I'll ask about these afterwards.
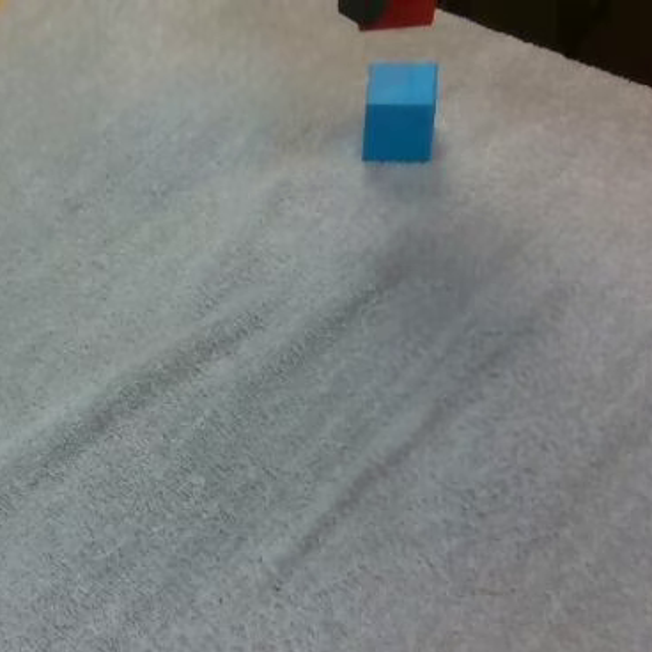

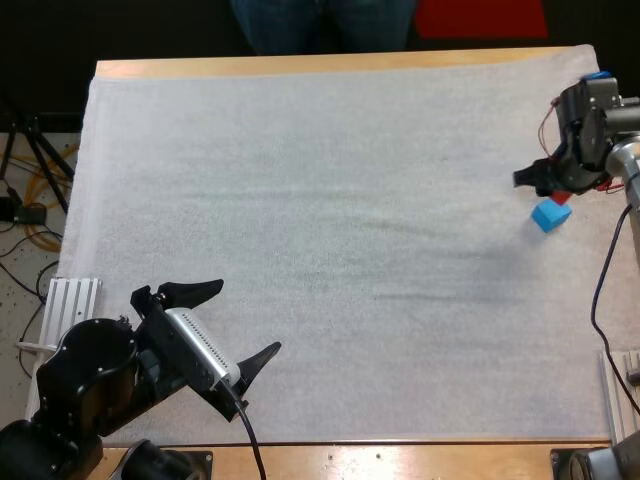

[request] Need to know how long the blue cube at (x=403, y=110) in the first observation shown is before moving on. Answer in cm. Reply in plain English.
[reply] I'd say 5.5 cm.
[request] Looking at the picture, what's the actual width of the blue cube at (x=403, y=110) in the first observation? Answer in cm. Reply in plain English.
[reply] Somewhere near 3.9 cm.
